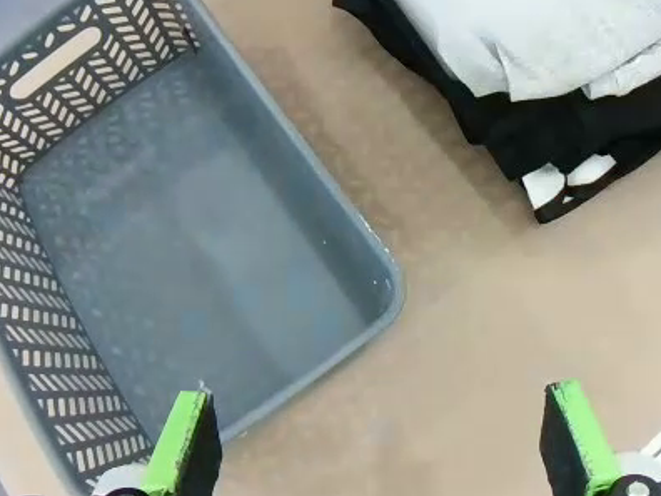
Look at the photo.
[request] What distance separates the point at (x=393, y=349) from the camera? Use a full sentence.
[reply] The picture puts the point at (x=393, y=349) at a depth of 422mm.
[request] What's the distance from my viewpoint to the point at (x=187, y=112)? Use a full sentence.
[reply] Measured from the camera, the point at (x=187, y=112) is 472mm away.
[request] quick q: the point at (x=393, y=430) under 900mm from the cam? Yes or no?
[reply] yes
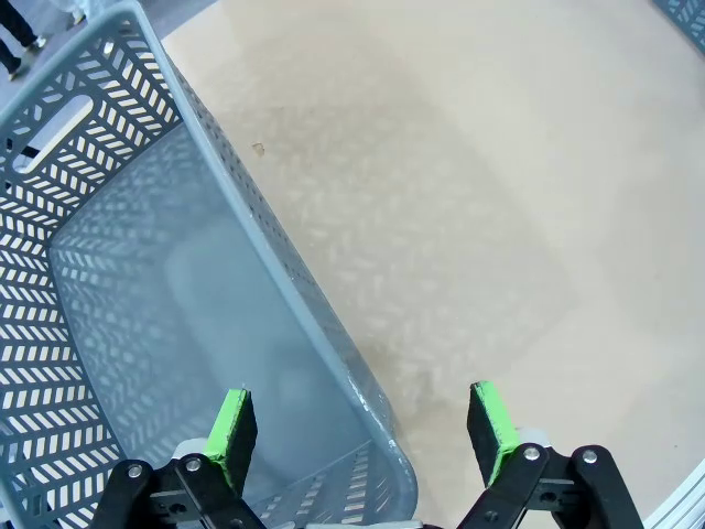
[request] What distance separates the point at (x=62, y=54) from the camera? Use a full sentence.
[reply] The picture puts the point at (x=62, y=54) at a depth of 177mm.
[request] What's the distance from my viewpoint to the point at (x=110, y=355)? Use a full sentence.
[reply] Measured from the camera, the point at (x=110, y=355) is 268mm away.
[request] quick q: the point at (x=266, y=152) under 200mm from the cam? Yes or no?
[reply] no
